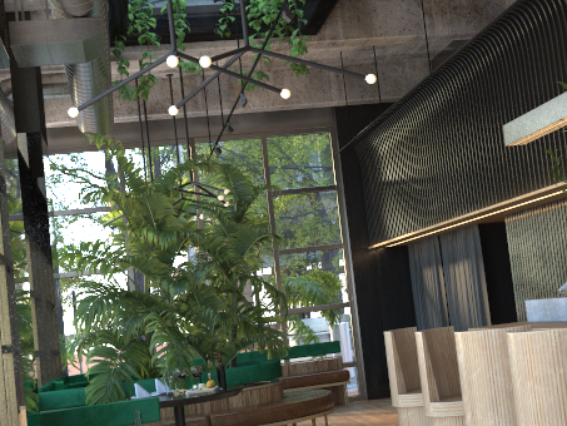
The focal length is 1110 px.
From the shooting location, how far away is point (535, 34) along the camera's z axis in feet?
28.3

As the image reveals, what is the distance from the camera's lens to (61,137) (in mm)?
14908

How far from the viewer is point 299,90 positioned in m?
14.6

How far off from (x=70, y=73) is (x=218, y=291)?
274 centimetres

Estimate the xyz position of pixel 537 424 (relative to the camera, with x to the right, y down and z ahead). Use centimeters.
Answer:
(109, 90, 468)

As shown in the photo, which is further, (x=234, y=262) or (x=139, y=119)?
(x=139, y=119)

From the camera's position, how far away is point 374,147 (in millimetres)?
14387

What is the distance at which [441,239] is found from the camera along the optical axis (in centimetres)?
1347

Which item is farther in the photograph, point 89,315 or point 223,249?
point 223,249

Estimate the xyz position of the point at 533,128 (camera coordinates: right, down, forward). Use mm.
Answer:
(1668, -564, 7299)

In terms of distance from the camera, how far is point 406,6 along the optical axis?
449 inches

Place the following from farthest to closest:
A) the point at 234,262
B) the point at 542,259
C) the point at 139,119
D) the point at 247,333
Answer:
1. the point at 139,119
2. the point at 247,333
3. the point at 234,262
4. the point at 542,259

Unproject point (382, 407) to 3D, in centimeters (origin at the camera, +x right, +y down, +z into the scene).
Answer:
(123, 240, 1369)

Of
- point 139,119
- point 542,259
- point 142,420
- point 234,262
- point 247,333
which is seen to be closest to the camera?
point 142,420

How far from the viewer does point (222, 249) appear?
455 inches

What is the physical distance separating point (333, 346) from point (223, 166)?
13.7 feet

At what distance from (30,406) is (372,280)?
865cm

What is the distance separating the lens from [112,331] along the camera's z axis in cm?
1092

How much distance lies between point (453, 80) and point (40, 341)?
4618mm

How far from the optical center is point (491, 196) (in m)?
10.1

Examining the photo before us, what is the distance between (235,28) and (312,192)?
573cm

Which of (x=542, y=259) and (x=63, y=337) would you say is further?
(x=63, y=337)

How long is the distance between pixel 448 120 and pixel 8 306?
228 inches
